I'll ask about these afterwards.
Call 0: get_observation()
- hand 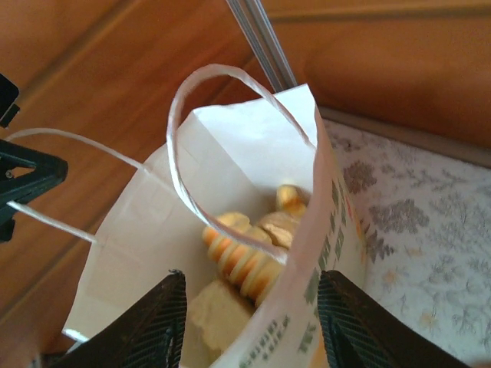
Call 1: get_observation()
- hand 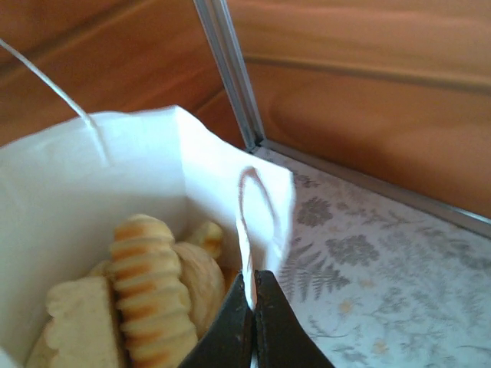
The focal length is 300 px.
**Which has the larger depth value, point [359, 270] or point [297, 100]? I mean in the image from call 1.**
Comparing how far point [359, 270] and point [297, 100] are from the camera, the farther is point [297, 100].

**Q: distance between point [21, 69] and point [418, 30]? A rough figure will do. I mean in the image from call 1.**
distance from point [21, 69] to point [418, 30] is roughly 19 inches

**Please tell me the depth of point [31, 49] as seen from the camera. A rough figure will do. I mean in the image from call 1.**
The picture puts point [31, 49] at a depth of 15 inches.

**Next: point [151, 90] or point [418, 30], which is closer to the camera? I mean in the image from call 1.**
Comparing point [151, 90] with point [418, 30], the nearer to the camera is point [418, 30].

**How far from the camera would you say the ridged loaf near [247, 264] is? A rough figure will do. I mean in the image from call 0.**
The ridged loaf near [247, 264] has a depth from the camera of 11 inches.

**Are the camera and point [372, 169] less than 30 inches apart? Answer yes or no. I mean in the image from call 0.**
yes

